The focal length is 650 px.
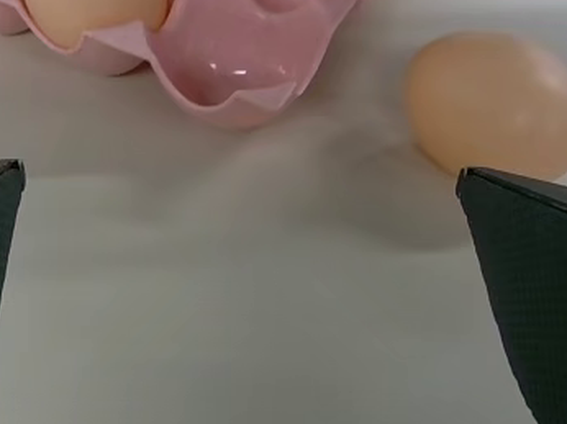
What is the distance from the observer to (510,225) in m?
0.094

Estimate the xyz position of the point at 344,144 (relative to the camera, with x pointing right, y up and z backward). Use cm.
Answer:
(1.8, 2.0, -19.5)

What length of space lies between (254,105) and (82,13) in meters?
0.053

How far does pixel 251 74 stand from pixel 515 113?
0.068 m

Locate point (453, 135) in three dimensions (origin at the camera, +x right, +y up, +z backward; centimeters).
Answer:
(4.4, 2.1, -17.5)

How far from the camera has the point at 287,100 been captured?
0.579ft

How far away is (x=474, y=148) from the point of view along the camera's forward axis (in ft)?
0.566

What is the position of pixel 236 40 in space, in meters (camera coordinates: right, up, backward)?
(-0.013, 0.048, -0.177)

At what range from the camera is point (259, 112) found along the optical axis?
17.6 cm

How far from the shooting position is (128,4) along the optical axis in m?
0.167

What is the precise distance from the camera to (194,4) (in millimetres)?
173

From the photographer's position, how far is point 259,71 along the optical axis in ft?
0.584

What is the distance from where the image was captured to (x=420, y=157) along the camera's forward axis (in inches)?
7.56

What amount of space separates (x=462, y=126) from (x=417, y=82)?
2.0 cm

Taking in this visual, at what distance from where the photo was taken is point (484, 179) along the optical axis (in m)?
0.101
